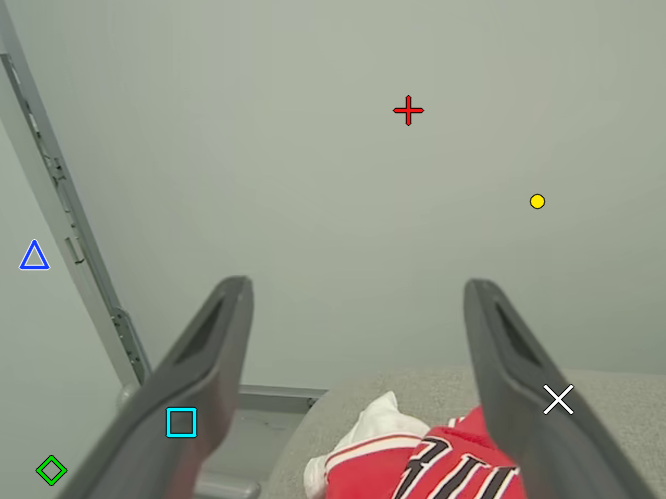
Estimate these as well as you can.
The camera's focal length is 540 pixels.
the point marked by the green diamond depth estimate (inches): 24.7
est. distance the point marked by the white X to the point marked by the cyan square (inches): 2.1
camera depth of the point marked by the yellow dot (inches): 26.0
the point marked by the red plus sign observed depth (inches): 25.8
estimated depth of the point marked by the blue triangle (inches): 23.7
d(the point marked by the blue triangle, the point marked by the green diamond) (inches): 10.3
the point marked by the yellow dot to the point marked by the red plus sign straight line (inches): 7.7
